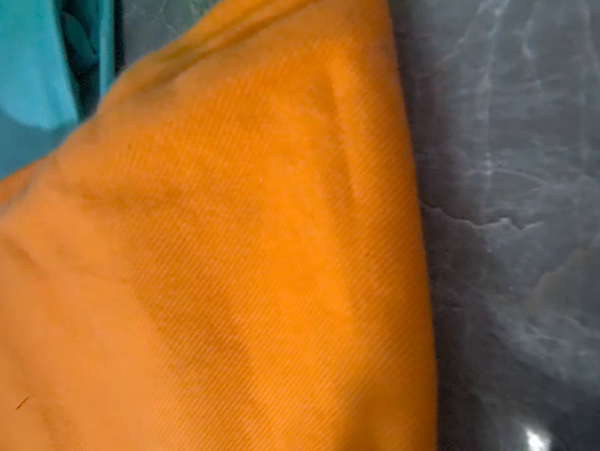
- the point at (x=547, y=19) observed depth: 3.0 inches.
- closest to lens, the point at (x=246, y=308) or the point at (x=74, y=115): The point at (x=246, y=308).
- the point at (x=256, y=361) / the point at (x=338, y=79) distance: 2.9 inches.
